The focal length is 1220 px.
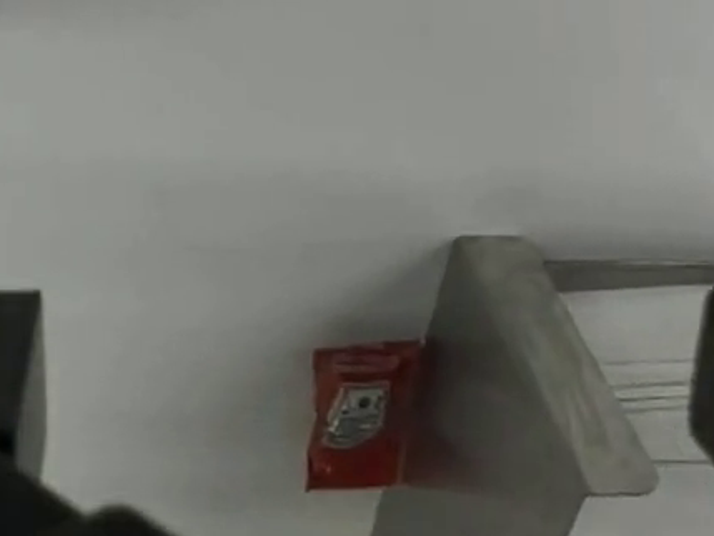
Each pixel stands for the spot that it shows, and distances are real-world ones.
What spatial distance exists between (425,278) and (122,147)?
4.63 inches

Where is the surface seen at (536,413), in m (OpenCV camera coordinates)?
(0.048, 0.040, 0.358)

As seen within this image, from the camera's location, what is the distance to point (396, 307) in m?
0.429

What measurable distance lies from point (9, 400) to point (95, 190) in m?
0.251

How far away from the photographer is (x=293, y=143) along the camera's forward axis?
37.5 centimetres

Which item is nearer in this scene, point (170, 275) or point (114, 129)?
point (114, 129)

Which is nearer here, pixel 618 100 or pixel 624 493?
pixel 624 493

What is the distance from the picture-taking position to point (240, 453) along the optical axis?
1.513ft

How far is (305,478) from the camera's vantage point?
47.8 cm

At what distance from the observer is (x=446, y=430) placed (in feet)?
1.381

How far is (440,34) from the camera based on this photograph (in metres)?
0.361

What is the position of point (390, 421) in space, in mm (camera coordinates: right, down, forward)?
(11, 55, 455)

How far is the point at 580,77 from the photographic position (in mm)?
382

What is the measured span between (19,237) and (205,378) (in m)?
0.092

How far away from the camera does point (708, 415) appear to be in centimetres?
16.9

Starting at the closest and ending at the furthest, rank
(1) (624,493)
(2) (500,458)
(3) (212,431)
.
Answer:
(1) (624,493)
(2) (500,458)
(3) (212,431)

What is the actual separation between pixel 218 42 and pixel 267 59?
0.016 meters

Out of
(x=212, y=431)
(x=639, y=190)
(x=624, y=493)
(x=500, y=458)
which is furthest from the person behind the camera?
(x=212, y=431)

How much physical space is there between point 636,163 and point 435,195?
6.5 cm

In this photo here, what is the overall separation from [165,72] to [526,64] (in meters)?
0.108

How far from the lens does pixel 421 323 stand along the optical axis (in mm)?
437

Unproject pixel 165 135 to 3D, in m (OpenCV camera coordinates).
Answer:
(-0.057, -0.040, 0.362)

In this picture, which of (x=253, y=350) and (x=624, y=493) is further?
(x=253, y=350)
